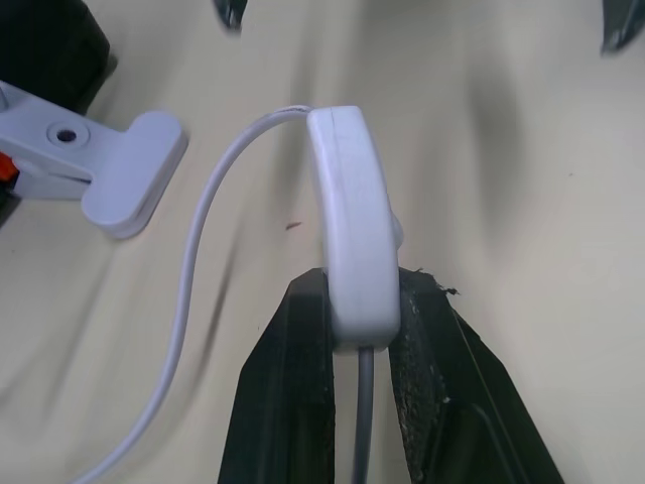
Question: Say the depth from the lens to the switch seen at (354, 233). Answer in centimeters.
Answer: 7.8

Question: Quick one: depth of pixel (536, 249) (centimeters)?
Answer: 14.3

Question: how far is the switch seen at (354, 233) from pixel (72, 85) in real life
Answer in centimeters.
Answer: 25.6

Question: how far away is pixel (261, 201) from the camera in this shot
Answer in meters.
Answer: 0.184

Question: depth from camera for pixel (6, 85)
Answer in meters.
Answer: 0.186

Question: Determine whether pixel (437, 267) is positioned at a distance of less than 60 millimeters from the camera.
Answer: No.

